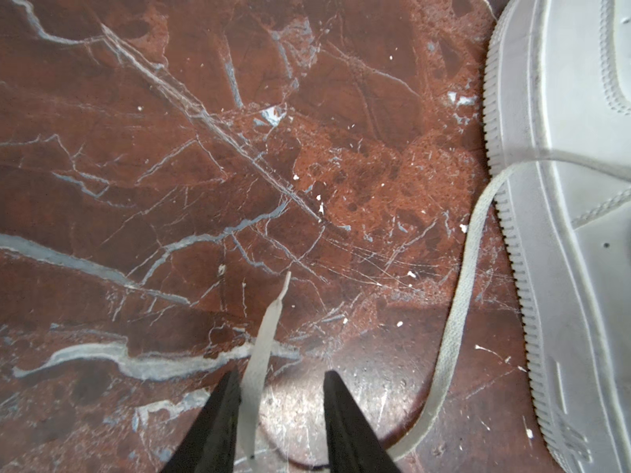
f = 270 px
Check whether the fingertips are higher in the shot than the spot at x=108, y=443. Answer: Yes.
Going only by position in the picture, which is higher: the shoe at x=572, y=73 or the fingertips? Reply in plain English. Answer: The shoe at x=572, y=73 is higher in the picture.
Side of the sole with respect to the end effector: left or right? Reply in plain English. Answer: The answer is right.
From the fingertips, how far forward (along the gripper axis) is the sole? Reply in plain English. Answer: The sole is 1.9 centimetres ahead.
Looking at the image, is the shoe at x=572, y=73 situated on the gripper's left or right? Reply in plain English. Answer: Easy: right.
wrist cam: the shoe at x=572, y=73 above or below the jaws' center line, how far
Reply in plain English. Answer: Move 9.6 centimetres up.
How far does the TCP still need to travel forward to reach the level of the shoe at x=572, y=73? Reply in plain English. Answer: Approx. 8.1 centimetres.
